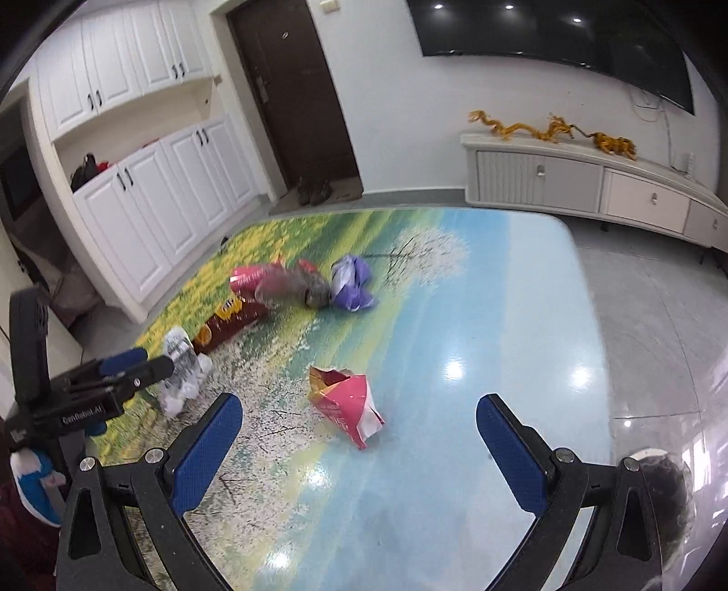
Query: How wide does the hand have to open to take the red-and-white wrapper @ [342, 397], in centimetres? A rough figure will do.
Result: 4 cm
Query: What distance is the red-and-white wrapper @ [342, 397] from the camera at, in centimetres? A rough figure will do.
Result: 17 cm
